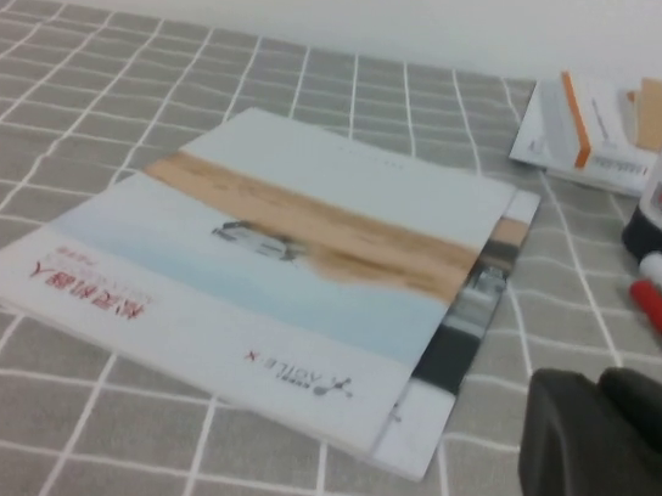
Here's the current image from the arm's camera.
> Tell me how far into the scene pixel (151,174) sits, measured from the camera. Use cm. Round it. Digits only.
48
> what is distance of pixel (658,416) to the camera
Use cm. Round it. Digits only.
10
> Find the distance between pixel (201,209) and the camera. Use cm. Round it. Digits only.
45
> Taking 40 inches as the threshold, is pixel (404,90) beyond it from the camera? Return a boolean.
False
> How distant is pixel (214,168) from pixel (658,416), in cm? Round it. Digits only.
43
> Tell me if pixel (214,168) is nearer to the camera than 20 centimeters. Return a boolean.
False
